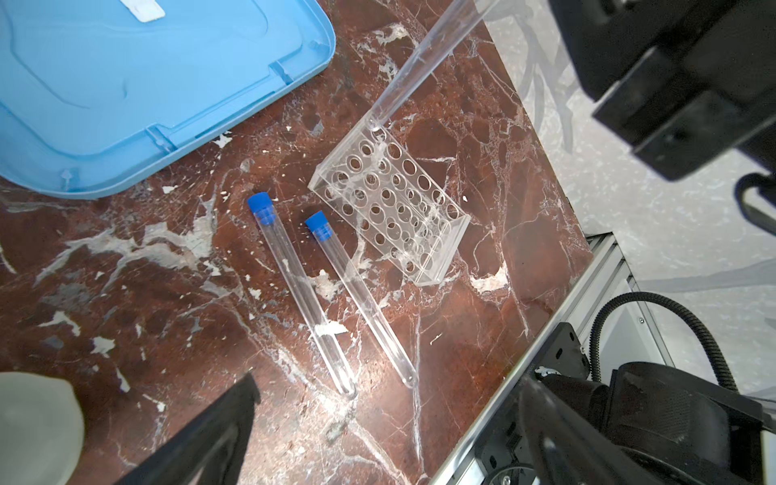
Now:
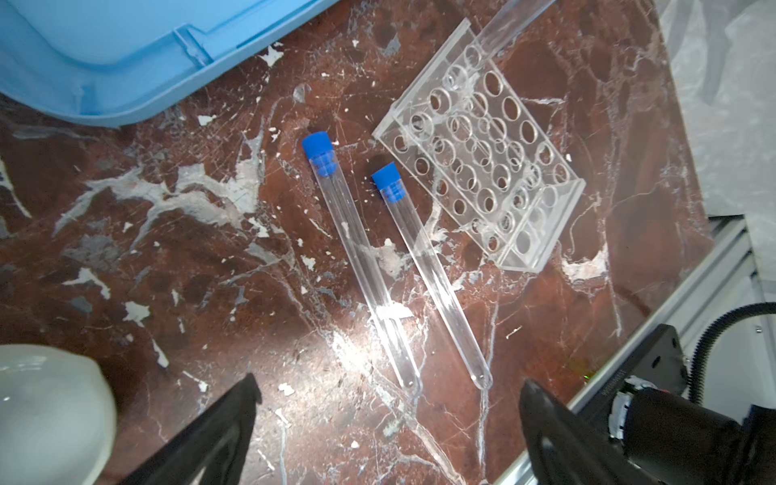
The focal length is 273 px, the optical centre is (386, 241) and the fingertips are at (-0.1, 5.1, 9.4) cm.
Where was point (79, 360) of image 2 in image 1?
[56, 382]
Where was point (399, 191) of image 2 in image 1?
[327, 231]
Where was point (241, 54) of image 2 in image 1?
[200, 141]
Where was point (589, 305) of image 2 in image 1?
[498, 311]
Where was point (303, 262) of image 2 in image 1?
[250, 294]
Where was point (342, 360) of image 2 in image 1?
[287, 374]
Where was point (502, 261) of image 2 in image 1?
[418, 280]
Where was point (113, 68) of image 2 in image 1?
[95, 157]
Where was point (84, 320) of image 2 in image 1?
[54, 355]
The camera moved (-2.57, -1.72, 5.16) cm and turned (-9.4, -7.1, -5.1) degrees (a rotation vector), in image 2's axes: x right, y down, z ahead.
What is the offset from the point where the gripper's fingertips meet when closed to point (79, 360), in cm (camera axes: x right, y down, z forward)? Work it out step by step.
Match in image 1: (56, 382)
Lens distortion: small
Without the rotation = (56, 382) rotated by (9.4, 7.1, 5.1) degrees = (136, 293)
Disparity in y = 293 − 360 = -67 px
Pixels from centre = 293 − 241 = 52 px
Depth = (focal length × move down − pixels from centre × move ahead) / disparity = (273 × (-1.72) − 52 × 5.16) / (-67) = (-469.56 − 268.32) / (-67) = -737.88 / (-67) = 11.0 cm
Right of the camera ≈ -12.5 cm
Down from the camera ≈ 4.5 cm
Offset = (right, down, depth) − fingertips = (-12.5, 4.5, 11.0) − (-0.1, 5.1, 9.4) = (-12.4, -0.6, 1.6) cm
Would the fingertips close on that exact spot? no
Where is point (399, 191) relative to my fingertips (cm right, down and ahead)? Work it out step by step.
Match in image 1: (327, 231)
Lens distortion: small
Without the rotation = (327, 231) rotated by (9.4, 7.1, 5.1) degrees = (364, 182)
Disparity in x = 364 − 399 = -35 px
Pixels from centre = 364 − 386 = -22 px
Depth = (focal length × move right − pixels from centre × move ahead) / disparity = (273 × (-2.57) − (-22) × 5.16) / (-35) = (-701.61 − (-113.52)) / (-35) = -588.09 / (-35) = 16.8 cm
Right of the camera ≈ 0.8 cm
Down from the camera ≈ -2.9 cm
Offset = (right, down, depth) − fingertips = (0.8, -2.9, 16.8) − (-0.1, 5.1, 9.4) = (0.9, -8.0, 7.4) cm
Would the fingertips close on that exact spot? no
